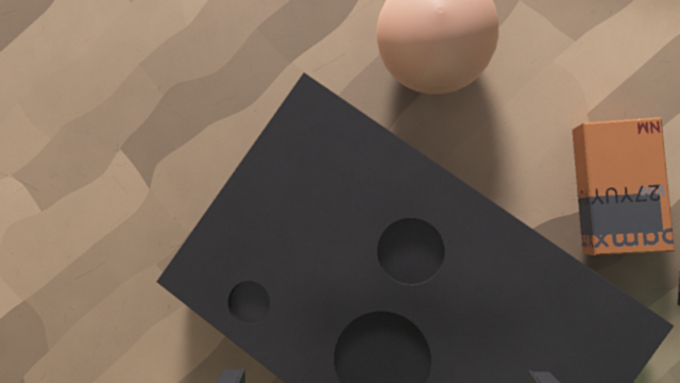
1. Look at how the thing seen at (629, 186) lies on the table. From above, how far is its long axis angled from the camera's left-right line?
87°
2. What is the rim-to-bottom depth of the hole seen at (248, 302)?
5mm
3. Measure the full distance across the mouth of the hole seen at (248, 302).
19mm
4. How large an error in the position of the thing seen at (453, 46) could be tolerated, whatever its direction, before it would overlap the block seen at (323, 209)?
22mm
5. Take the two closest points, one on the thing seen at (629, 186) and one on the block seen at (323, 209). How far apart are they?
8mm
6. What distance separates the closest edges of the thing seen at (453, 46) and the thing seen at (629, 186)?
50mm
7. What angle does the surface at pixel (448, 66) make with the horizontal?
50°
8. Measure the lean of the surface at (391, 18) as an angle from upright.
41°
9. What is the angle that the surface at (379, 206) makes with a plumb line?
90°
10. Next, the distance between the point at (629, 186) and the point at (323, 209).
134mm
